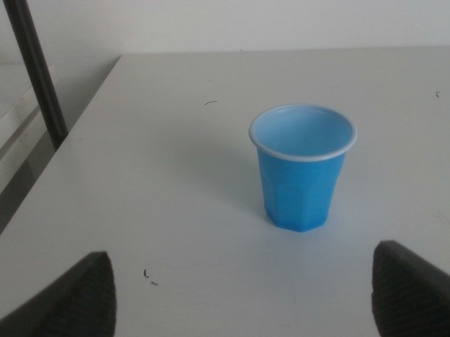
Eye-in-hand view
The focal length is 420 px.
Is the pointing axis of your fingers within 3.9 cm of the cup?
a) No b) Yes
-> a) No
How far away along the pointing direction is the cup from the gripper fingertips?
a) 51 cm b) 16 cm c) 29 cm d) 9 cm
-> b) 16 cm
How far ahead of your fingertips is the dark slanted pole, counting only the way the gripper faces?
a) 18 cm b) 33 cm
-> b) 33 cm
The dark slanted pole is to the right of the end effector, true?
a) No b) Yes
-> a) No
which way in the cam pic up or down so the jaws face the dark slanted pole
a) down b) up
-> b) up
